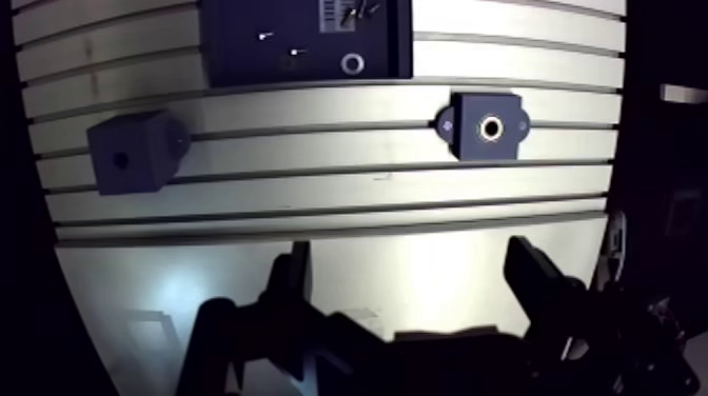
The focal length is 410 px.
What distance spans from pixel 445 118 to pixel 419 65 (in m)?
0.065

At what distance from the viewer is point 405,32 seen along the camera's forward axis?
37.7 centimetres

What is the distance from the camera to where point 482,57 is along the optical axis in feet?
1.364

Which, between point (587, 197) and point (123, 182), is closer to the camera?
point (123, 182)

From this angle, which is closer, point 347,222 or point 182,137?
point 182,137

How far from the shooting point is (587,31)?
0.403 m

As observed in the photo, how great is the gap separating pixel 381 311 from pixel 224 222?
0.237 meters

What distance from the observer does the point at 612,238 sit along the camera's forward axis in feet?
1.647

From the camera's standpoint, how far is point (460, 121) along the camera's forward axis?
1.381ft

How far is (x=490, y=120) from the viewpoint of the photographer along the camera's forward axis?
0.420 m

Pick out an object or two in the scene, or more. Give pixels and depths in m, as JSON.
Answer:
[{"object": "dark block", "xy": [132, 154], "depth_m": 0.369}, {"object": "bearing", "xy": [353, 64], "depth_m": 0.407}, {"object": "dark tray", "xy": [232, 70], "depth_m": 0.404}, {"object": "worktop", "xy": [315, 147], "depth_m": 0.451}, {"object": "housing", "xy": [487, 127], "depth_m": 0.428}]

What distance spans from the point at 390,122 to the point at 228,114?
18.1cm

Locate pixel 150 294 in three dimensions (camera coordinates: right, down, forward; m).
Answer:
(-0.258, 0.126, 0.500)

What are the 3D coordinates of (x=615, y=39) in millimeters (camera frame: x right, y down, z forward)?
(362, -213, 405)

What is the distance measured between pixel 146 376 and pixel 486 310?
0.541 metres

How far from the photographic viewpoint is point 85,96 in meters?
0.407

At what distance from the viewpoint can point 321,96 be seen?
0.428m

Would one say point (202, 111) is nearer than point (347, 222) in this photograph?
Yes
